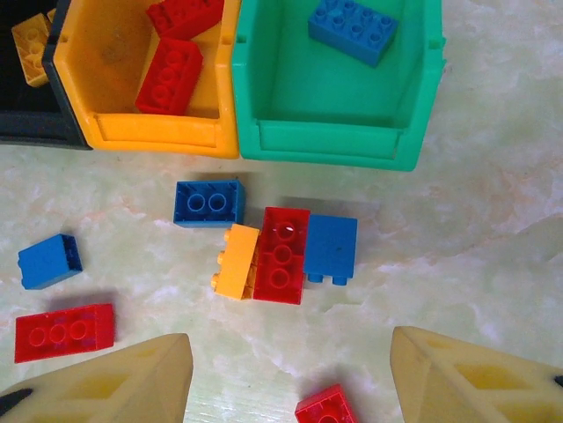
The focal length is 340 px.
In this wrist-camera shot, is the yellow lego located at (236, 261) to the right or the left of the blue lego located at (354, 28)?

left

Which side is the yellow lego located at (236, 261) on compared to the green container located at (334, 141) in the image, right or left?

left

Is the measured width of the yellow lego located at (236, 261) below 2.1 inches? Write 1 for yes and 0 for no.

1

To place the blue lego located at (354, 28) at the green container located at (334, 141), would a person move it down or up in the picture?

down

